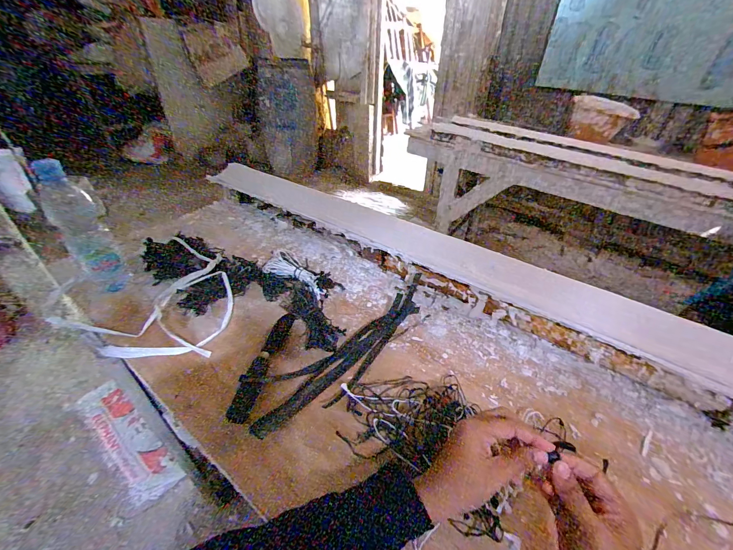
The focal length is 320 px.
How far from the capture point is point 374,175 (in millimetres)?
2772

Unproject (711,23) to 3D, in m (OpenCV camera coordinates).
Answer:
(1.449, -1.054, 1.357)

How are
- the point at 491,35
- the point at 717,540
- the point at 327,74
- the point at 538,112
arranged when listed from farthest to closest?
the point at 327,74, the point at 538,112, the point at 491,35, the point at 717,540

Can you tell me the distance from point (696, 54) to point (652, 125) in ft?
0.958

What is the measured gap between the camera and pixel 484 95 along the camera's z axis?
1.861m

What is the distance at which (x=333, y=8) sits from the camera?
226.2cm

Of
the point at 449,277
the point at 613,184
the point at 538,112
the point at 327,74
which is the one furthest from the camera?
the point at 327,74

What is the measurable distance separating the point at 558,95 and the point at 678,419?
1977mm

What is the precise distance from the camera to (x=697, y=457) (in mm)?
410

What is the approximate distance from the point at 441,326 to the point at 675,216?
1015 mm

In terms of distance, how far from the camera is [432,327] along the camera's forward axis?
56.9 cm

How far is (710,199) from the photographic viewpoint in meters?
0.982

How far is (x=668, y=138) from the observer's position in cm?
157.0

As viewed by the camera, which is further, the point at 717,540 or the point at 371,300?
the point at 371,300

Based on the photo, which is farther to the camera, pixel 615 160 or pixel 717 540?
pixel 615 160

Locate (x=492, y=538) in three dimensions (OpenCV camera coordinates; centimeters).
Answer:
(13.2, 27.5, 33.7)

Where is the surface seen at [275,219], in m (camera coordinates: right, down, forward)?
(-0.232, -0.142, 0.828)

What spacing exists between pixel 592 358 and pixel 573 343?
0.104 feet

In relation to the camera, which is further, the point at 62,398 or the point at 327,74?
the point at 327,74

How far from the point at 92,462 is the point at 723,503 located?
1.518 m

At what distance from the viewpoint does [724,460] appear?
1.339ft

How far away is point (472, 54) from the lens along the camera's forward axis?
1809 millimetres

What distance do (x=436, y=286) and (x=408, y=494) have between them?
363 mm
